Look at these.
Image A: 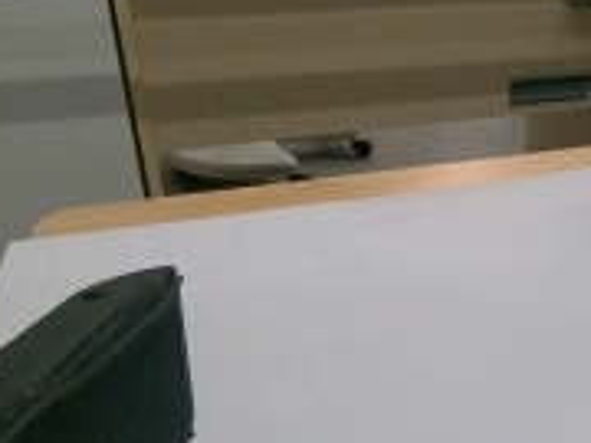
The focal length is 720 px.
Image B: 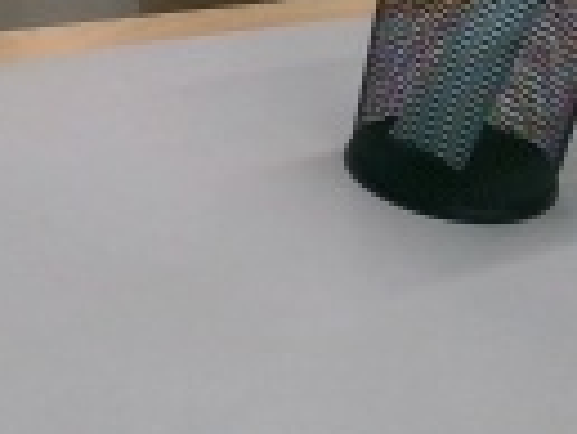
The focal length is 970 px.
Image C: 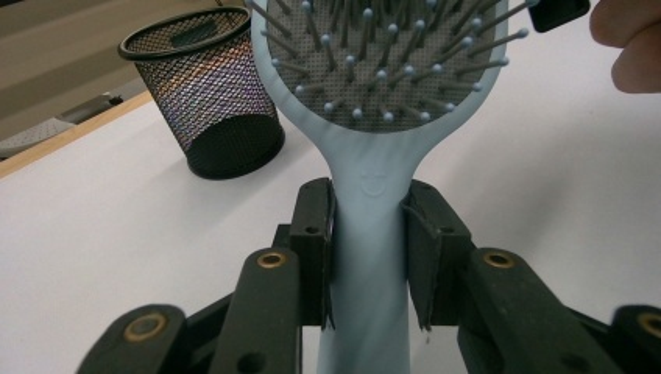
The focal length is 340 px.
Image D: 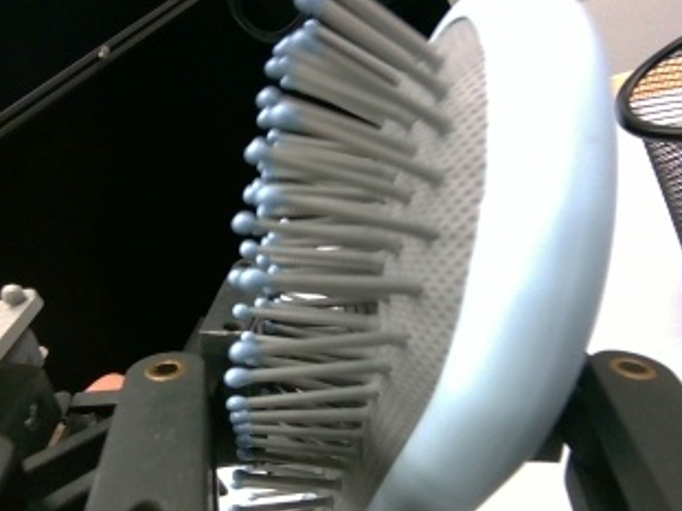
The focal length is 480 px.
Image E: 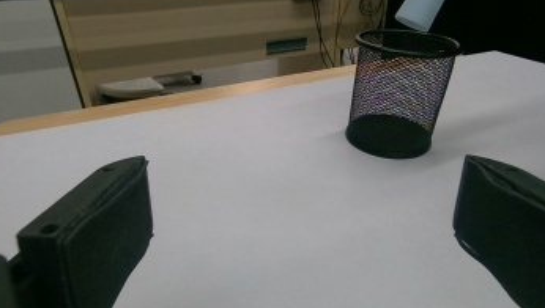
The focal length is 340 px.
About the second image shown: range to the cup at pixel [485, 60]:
35 centimetres.
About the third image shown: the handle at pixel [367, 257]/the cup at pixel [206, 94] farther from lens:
The cup.
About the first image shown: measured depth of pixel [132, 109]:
143 centimetres.
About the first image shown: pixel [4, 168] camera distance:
141 centimetres.
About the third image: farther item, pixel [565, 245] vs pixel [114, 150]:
Pixel [114, 150].
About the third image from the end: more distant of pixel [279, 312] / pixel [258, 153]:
Pixel [258, 153].
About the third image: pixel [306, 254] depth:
7 centimetres.
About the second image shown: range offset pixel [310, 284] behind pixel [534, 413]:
4 centimetres.
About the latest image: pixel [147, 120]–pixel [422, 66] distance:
28 centimetres.
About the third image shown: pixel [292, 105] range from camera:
8 centimetres.
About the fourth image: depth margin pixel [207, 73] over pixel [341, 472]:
117 centimetres.
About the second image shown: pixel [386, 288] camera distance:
32 centimetres.
